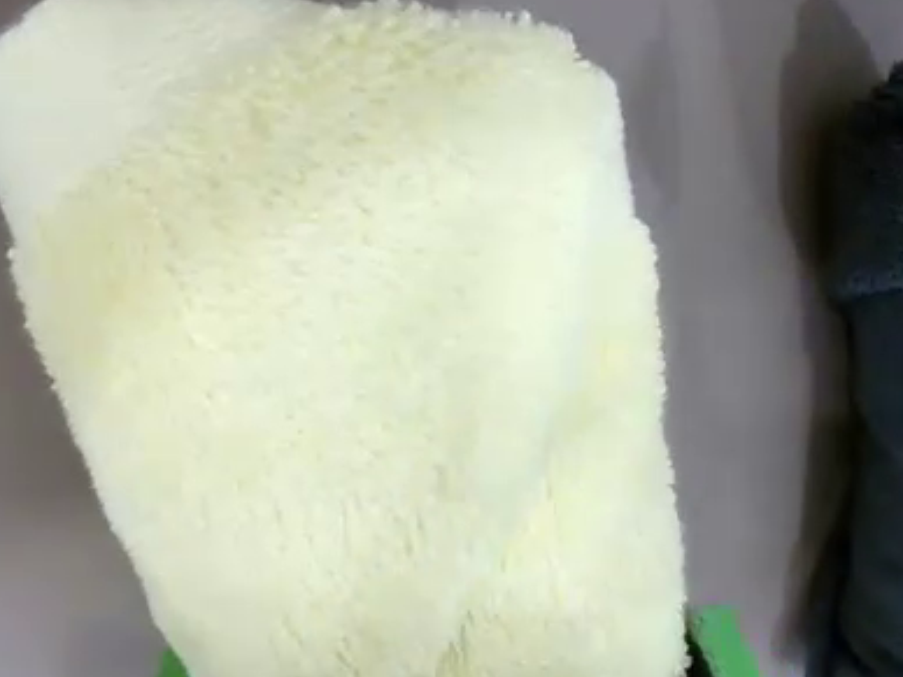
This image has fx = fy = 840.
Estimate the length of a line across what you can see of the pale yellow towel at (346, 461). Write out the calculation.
Real size: about 6.9 cm
Edge pixels: (94, 485), (664, 432)
Apparent size = sqrt((664 - 94)^2 + (485 - 432)^2) = 572 px
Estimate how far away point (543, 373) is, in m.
0.089
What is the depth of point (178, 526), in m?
0.087
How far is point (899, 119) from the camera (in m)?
0.173
